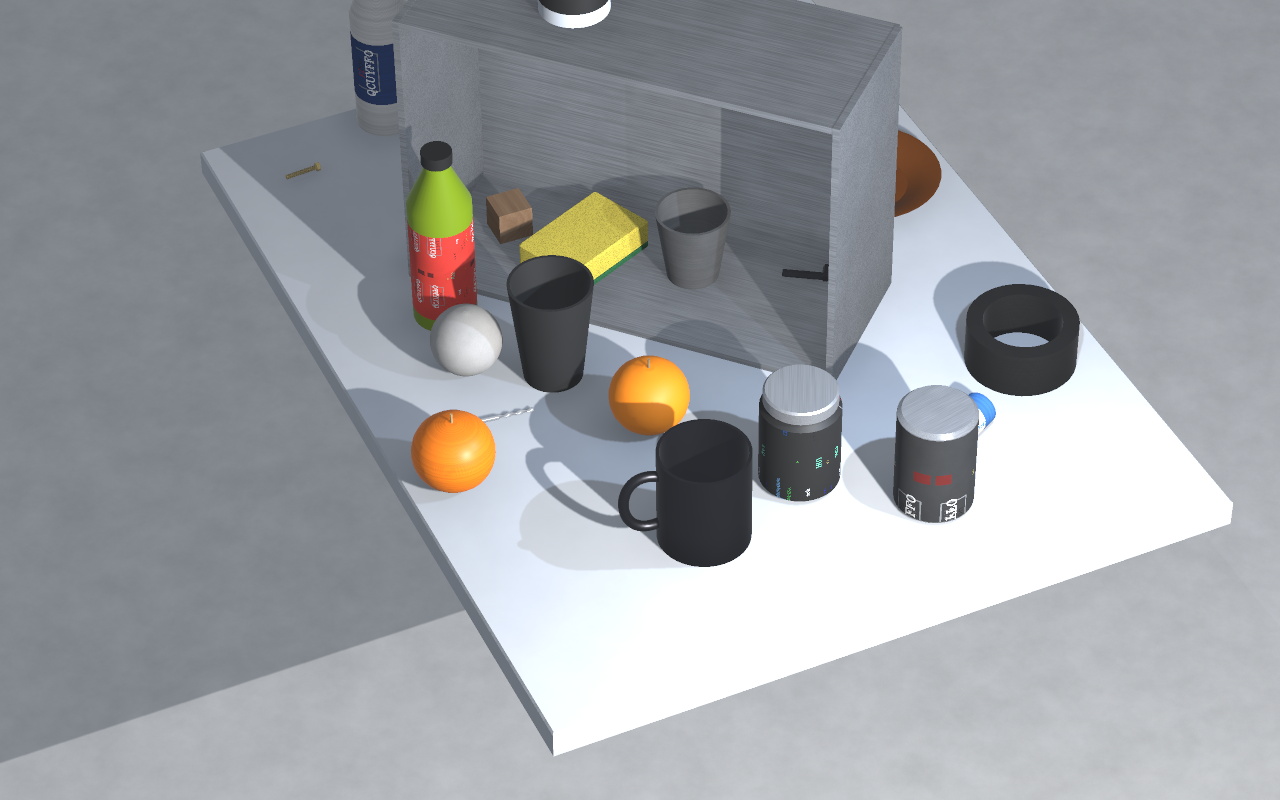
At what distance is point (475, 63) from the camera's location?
3.780 m

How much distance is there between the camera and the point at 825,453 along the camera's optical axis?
11.461ft

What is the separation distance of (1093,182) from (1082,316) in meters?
0.283

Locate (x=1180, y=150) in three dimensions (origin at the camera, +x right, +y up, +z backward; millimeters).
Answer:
(748, 345, -5331)

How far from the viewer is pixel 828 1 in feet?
18.365

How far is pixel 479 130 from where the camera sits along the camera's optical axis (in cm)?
383.8

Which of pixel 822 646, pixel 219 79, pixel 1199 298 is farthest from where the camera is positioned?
pixel 219 79

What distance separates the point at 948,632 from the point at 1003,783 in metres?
0.250

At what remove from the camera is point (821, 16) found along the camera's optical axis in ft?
11.703

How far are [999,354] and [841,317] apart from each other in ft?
0.498

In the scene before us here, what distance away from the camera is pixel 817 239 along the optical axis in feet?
12.341

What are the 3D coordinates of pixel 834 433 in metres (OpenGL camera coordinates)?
(0.176, -0.030, -3.488)

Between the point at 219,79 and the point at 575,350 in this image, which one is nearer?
the point at 575,350

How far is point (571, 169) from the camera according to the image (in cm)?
383.1

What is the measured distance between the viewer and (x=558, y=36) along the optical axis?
3.549 meters

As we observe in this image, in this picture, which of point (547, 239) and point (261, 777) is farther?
point (261, 777)

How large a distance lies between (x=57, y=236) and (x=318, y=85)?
18.48 inches
